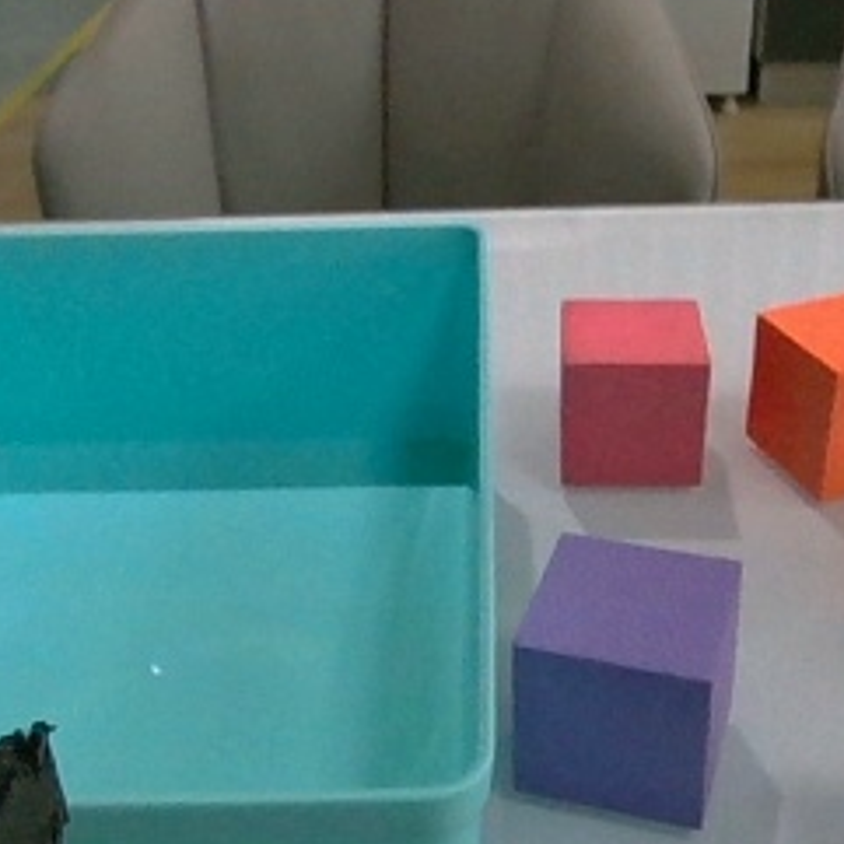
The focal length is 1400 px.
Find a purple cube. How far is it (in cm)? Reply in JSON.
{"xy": [621, 677], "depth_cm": 39.0}
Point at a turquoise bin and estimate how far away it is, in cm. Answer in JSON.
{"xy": [138, 488], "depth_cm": 58.3}
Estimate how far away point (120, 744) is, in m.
0.452
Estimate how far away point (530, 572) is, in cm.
53.6
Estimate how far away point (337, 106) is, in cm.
104.9
